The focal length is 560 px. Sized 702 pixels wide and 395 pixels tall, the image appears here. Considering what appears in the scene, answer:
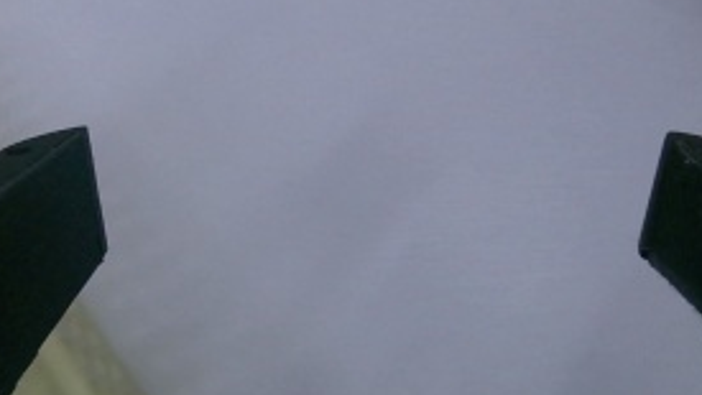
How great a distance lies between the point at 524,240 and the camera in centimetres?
22.7

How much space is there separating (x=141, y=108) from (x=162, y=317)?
96 mm

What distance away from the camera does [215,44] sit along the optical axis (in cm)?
26.2

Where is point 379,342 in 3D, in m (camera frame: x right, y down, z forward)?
(0.010, 0.054, 0.210)

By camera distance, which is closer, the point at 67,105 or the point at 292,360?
the point at 292,360

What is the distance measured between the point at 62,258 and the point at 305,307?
0.146 m

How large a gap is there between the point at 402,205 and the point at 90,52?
16.6 centimetres

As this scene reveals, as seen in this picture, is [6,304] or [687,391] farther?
[687,391]

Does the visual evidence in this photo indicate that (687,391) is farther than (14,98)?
No

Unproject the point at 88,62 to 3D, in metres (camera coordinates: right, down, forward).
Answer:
(-0.125, -0.065, 0.257)

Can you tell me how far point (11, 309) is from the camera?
65 mm

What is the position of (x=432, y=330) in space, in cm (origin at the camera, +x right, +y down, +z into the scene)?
(3.1, 5.0, 21.2)

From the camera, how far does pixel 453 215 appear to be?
0.757 ft

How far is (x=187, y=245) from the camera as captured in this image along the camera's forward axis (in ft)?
0.732

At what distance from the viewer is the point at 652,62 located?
0.262 meters

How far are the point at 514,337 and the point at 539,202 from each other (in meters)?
0.058

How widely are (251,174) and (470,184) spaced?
3.67 inches

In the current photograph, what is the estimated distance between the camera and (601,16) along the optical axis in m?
0.272

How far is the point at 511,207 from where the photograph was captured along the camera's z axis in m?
0.233

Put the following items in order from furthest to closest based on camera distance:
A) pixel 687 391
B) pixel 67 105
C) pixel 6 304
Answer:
pixel 67 105, pixel 687 391, pixel 6 304

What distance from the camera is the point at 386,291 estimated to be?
0.714 ft

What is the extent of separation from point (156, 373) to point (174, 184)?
2.98 inches

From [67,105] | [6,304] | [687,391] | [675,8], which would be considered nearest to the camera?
[6,304]
